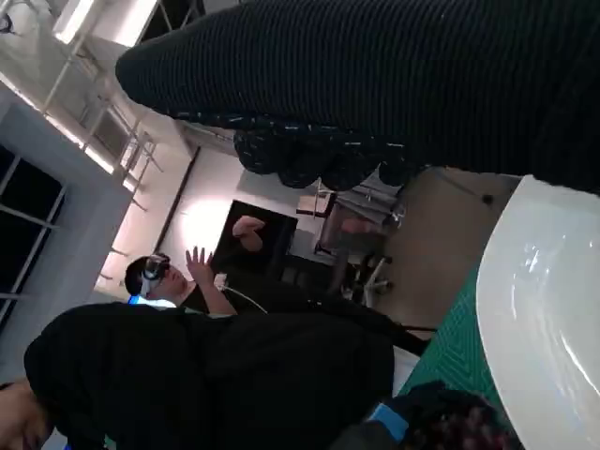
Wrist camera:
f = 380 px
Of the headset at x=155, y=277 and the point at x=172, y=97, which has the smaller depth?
point at x=172, y=97
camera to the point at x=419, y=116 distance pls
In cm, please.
6.2
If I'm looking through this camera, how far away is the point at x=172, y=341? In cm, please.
57.1
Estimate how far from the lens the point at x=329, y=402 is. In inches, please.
22.5
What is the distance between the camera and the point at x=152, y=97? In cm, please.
8.4
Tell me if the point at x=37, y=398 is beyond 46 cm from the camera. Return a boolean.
True
